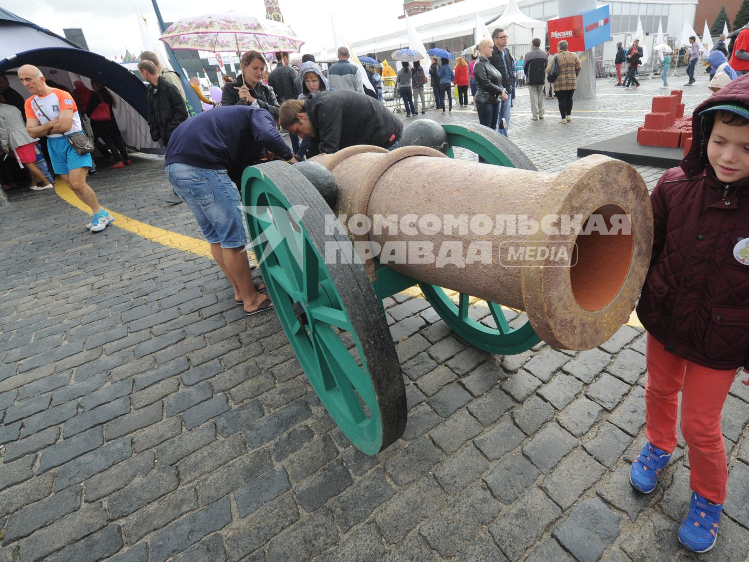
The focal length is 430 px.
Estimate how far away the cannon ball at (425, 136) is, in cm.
235.2
